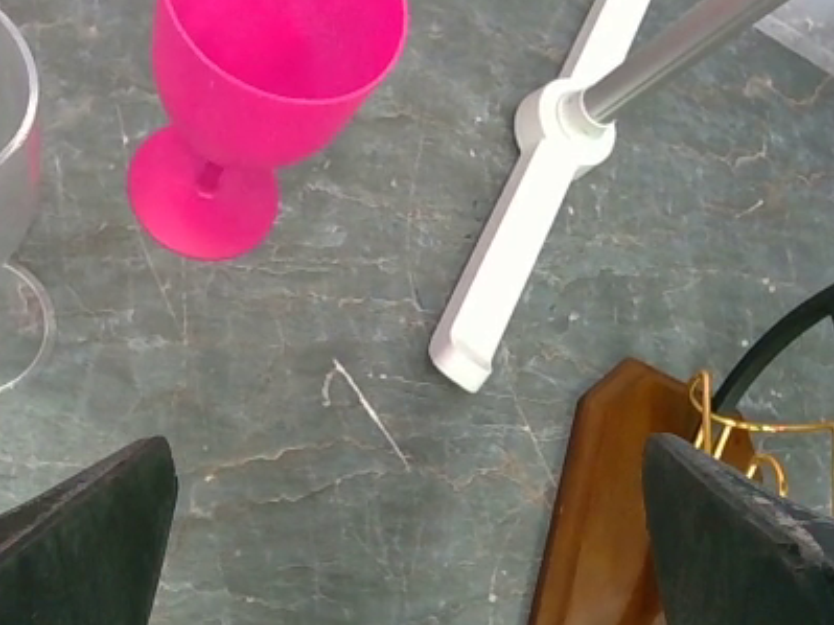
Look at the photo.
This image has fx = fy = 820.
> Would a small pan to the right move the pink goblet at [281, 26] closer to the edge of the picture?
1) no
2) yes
2
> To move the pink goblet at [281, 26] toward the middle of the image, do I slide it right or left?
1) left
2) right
2
